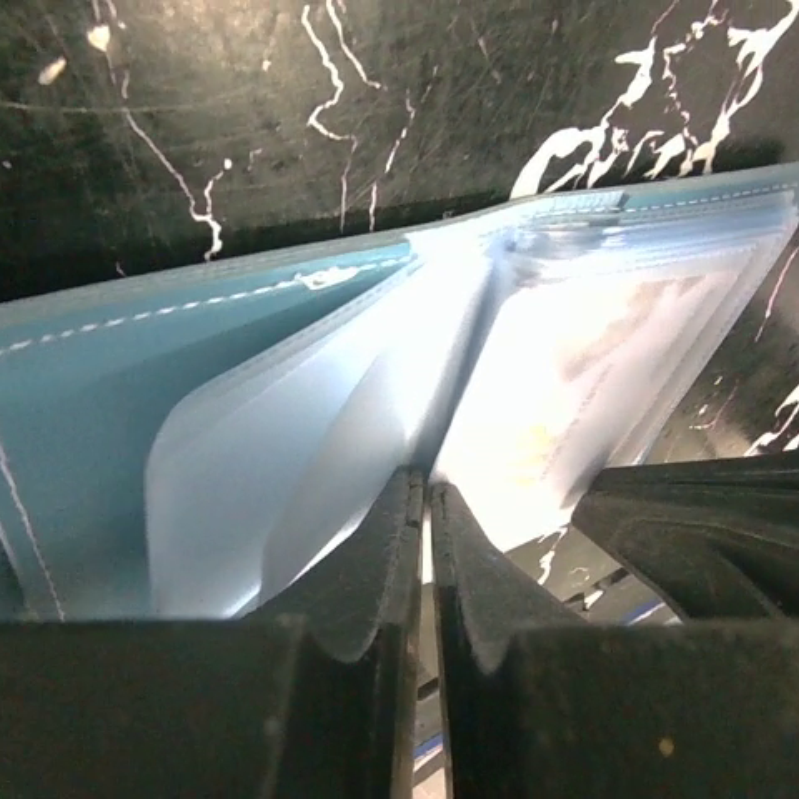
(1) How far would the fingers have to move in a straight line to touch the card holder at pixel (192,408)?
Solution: Approx. 6.1 cm
